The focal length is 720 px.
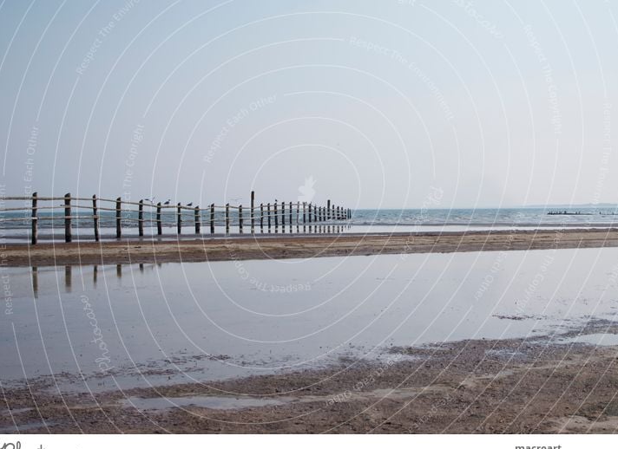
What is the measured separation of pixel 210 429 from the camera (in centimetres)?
567

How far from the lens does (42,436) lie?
5.39 metres

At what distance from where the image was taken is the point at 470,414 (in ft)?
20.0

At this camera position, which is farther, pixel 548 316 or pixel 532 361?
pixel 548 316

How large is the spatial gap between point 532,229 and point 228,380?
124 ft

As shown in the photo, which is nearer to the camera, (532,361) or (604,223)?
(532,361)

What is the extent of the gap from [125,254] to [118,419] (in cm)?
1655

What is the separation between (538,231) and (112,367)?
34812 mm

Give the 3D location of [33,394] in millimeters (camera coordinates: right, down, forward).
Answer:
(-2509, 1553, 6563)

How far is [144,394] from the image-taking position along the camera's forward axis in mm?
6600

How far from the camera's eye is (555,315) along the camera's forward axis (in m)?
11.1

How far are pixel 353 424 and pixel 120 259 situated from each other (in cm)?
1592

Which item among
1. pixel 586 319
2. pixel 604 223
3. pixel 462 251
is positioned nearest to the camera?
pixel 586 319

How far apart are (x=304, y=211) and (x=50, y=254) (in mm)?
36491

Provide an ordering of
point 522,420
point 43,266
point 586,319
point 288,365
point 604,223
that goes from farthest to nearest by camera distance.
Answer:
point 604,223, point 43,266, point 586,319, point 288,365, point 522,420

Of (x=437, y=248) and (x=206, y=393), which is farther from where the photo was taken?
(x=437, y=248)

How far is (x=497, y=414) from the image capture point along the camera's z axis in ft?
19.9

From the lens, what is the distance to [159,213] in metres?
34.2

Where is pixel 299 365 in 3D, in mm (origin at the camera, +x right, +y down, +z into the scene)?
(-108, 1524, 7804)

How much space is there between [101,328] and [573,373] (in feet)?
20.1

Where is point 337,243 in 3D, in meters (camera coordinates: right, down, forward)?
(1.09, 0.72, 27.88)

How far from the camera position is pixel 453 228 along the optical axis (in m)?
45.6

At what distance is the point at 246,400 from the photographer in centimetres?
648
